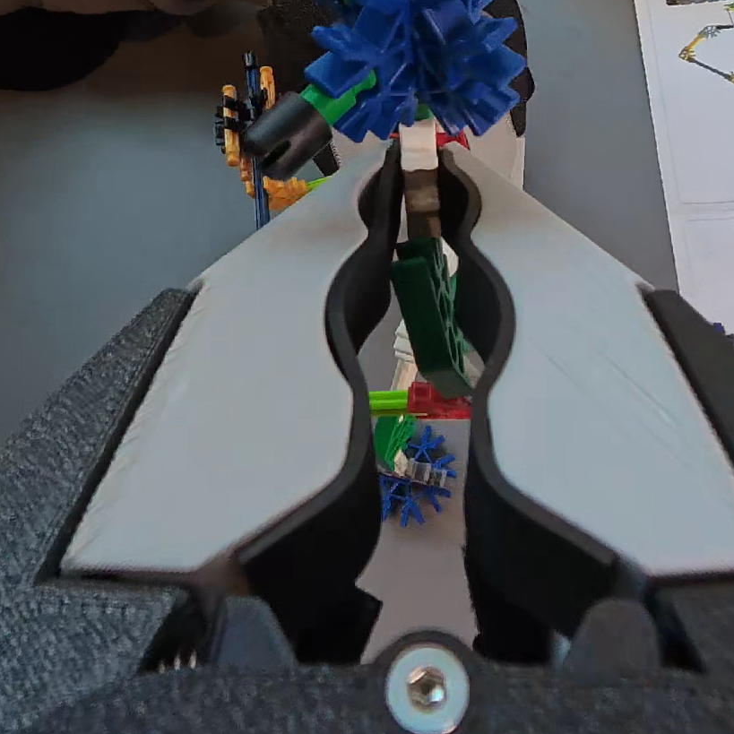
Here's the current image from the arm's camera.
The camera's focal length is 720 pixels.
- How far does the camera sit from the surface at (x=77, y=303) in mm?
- 349 mm.
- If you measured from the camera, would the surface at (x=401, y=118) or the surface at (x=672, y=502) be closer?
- The surface at (x=672, y=502).
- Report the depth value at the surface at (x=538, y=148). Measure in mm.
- 319 mm.
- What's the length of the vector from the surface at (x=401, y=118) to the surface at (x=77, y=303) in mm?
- 276 mm.
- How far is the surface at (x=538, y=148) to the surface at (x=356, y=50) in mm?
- 247 mm.
